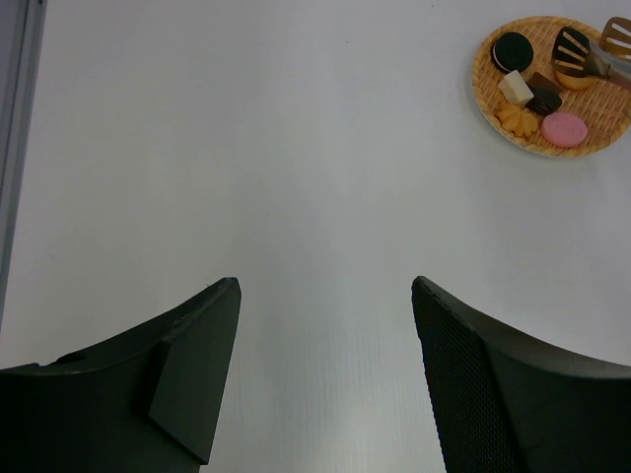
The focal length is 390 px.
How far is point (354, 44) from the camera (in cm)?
45.4
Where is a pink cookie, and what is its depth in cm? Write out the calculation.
Pixel: (564, 128)
Opposite edges: (544, 120), (583, 139)
Size in the image = √((583 - 544)² + (139 - 120)²) = 43 px
Real size ≈ 4.3 cm
Depth = focal length · real size / size in the image = 390 · 4.3 / 43 = 39.0 cm
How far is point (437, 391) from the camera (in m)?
0.116
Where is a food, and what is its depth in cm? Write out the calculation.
Pixel: (518, 120)
Opposite edges: (499, 110), (534, 130)
Size in the image = √((534 - 499)² + (130 - 110)²) = 40 px
Real size ≈ 4.2 cm
Depth = focal length · real size / size in the image = 390 · 4.2 / 40 = 41.0 cm
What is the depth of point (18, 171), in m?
0.420
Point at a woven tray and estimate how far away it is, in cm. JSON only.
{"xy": [603, 105], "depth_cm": 41.3}
